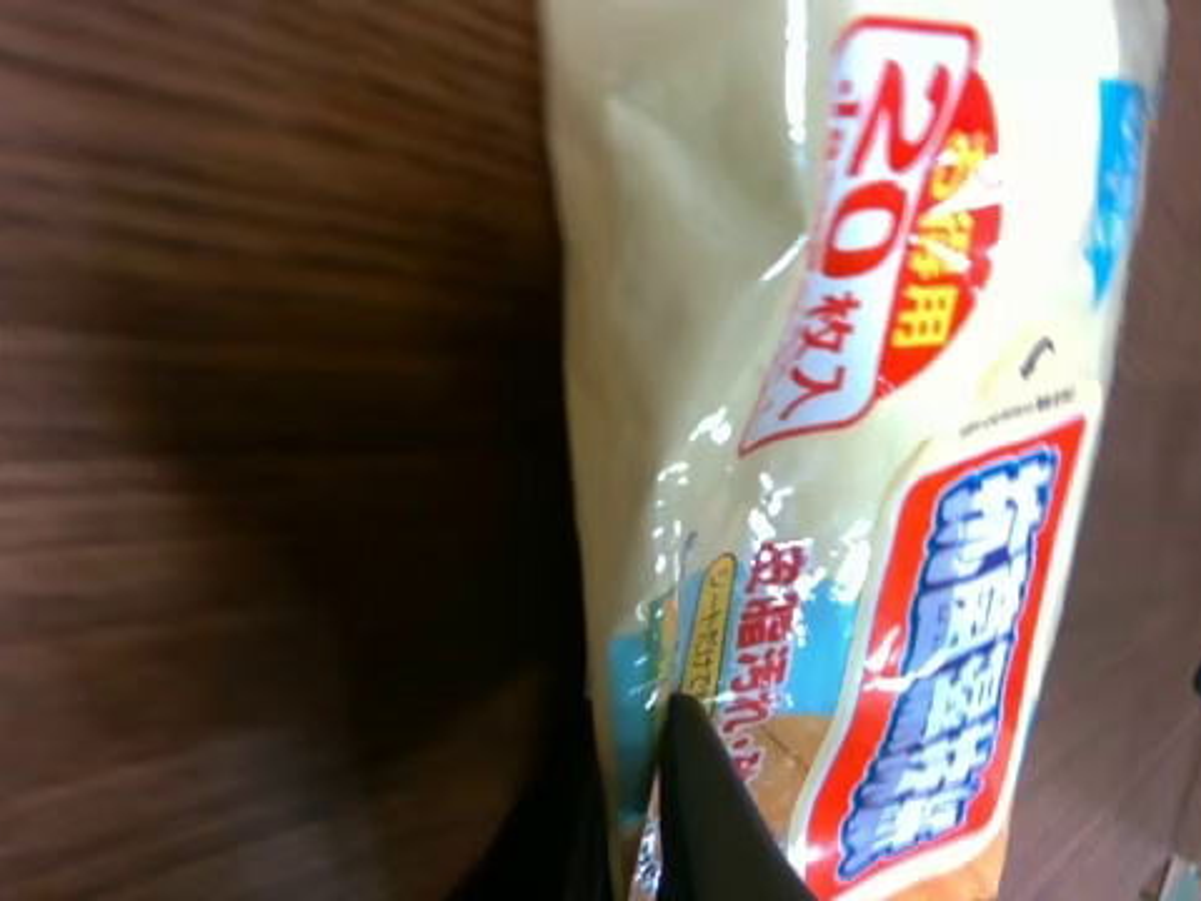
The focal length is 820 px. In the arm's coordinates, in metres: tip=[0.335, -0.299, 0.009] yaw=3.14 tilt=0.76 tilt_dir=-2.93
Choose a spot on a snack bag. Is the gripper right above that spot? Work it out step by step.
Snack bag: pixel (851, 163)
Where the gripper would land: (525, 664)
Gap right in the image ≈ 0.027 m
Gap up in the image ≈ 0.065 m
Image right, in the arm's axes = (cos(yaw), sin(yaw)) = (cos(3.14), sin(3.14)) = (-1.000, 0.002)
Image up, in the arm's axes = (-sin(yaw), cos(yaw)) = (-0.002, -1.000)
Move = gap right × image right + gap up × image up = 0.027 × (-1.000, 0.002) + 0.065 × (-0.002, -1.000) = (-0.027, -0.065) m
New position = tip + move = (0.335, -0.299) + (-0.027, -0.065) = (0.308, -0.364) m
Length of the move = √((-0.027)² + (-0.065)²) = 0.070 m
Lined up (within 0.02 m)? 0.070 ≥ 0.02, so no
